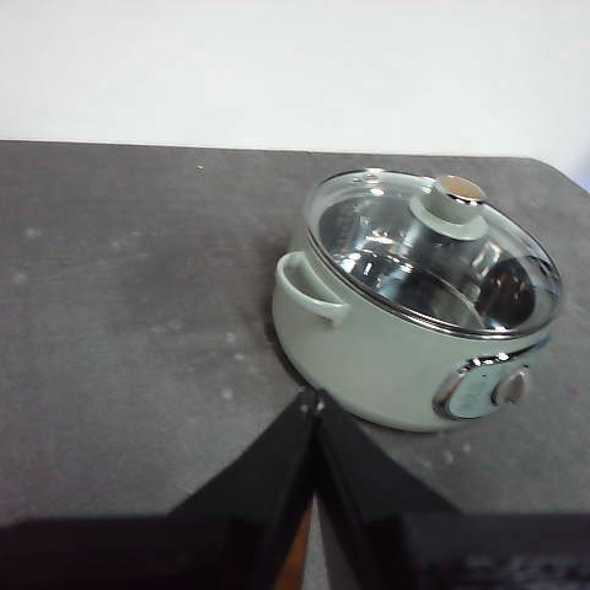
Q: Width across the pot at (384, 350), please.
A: about 0.213 m
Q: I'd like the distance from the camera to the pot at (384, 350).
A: about 0.423 m
